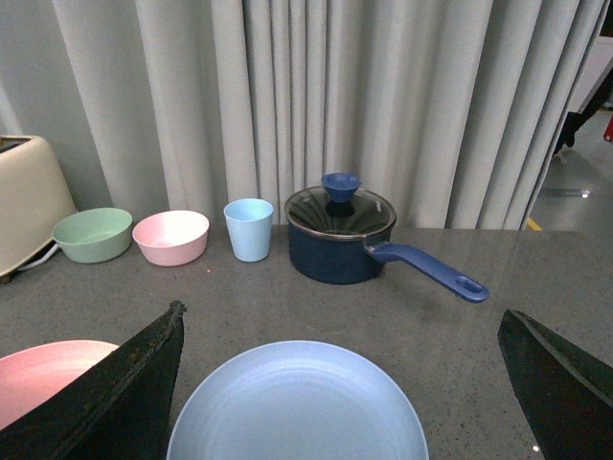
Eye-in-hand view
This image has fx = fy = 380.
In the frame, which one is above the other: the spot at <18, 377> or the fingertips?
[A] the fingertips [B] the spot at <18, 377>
[A]
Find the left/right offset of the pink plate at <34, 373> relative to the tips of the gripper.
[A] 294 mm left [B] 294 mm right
[A]
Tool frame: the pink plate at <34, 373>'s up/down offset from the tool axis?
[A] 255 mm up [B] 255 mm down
[B]
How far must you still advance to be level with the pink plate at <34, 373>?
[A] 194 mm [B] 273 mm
[A]
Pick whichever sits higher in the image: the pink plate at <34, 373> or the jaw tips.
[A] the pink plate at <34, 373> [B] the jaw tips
[B]
